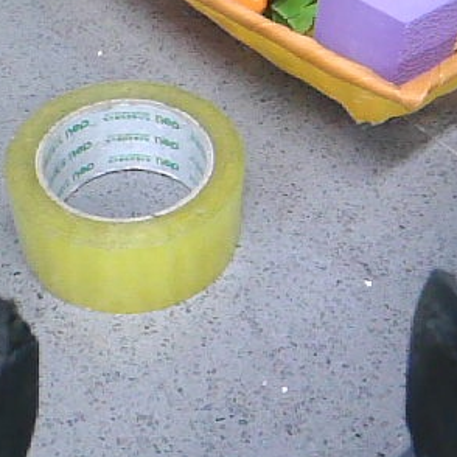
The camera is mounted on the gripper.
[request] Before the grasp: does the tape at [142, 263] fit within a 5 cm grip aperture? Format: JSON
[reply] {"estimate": false}
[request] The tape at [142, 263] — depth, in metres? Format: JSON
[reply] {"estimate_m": 0.328}
